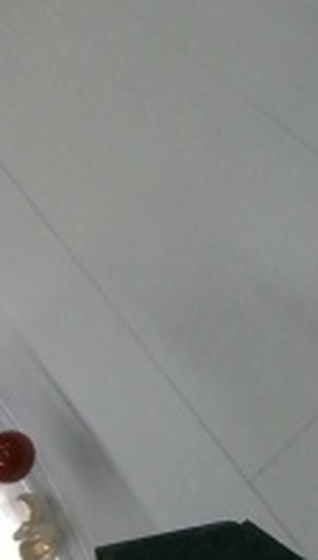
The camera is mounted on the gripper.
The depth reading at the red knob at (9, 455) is 204 mm.
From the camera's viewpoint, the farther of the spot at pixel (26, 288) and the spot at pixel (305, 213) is the spot at pixel (26, 288).
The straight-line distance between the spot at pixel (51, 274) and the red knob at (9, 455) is 80 mm.
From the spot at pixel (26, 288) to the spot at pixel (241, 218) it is 102 mm.
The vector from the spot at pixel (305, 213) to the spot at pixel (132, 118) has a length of 89 mm.
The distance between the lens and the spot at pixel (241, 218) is 213 mm.
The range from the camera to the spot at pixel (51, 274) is 256 mm.
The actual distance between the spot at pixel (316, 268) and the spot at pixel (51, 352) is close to 113 mm.
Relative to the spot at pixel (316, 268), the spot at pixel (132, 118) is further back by 55 mm.
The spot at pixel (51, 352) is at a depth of 247 mm.
